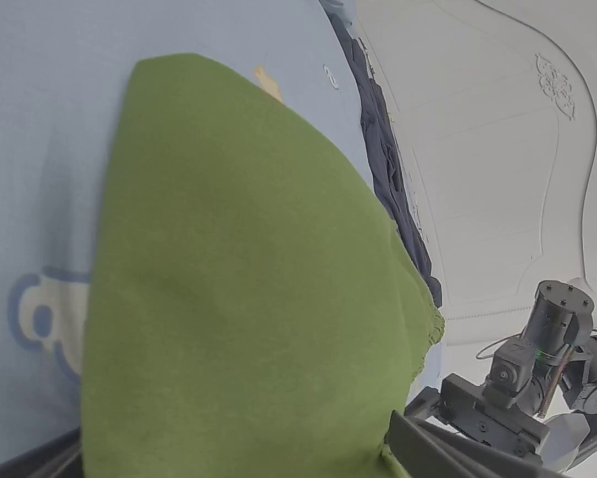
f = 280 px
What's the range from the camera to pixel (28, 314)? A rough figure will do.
5 cm
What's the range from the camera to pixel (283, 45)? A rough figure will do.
27 cm
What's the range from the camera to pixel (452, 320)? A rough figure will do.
78 cm
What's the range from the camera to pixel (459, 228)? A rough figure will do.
80 cm
